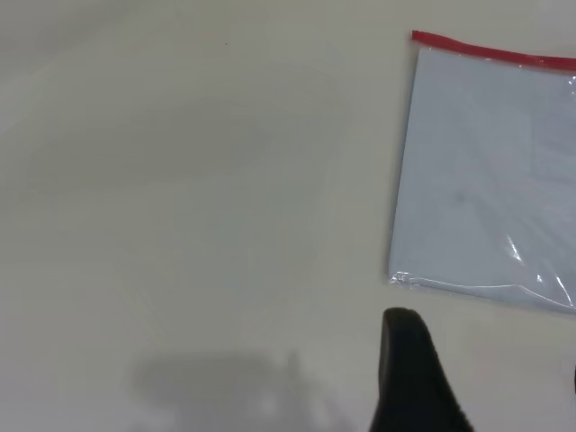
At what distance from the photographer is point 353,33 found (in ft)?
1.733

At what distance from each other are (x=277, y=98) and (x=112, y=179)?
0.161 m

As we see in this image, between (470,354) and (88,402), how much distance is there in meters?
0.297

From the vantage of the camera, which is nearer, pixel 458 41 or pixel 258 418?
pixel 258 418

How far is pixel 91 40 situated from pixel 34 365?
0.931 feet

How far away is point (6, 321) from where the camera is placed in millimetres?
422

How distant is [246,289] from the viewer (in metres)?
0.446

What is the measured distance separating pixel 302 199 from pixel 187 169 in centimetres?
10.2

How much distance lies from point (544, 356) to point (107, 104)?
423mm

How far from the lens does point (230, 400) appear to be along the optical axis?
1.379 ft

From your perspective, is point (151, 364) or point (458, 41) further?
point (458, 41)

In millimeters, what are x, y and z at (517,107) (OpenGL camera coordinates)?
(209, 108, -521)

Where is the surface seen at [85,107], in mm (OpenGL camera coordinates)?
(-180, 100, -480)

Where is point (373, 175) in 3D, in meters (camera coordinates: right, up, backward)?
(0.070, 0.042, -0.486)

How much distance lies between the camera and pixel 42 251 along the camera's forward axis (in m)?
0.440

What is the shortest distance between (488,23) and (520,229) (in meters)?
0.211

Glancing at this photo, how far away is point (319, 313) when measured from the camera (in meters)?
0.445

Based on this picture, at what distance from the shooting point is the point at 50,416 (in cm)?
40.6

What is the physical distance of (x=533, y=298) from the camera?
0.465 metres

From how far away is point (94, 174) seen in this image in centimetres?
46.3
